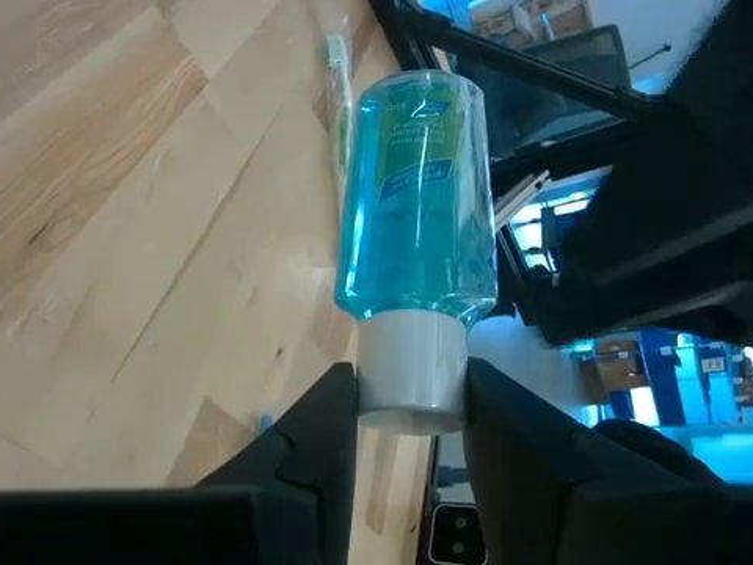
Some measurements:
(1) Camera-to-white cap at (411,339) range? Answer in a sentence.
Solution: Measured from the camera, the white cap at (411,339) is 97 millimetres away.
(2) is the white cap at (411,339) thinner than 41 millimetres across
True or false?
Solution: True.
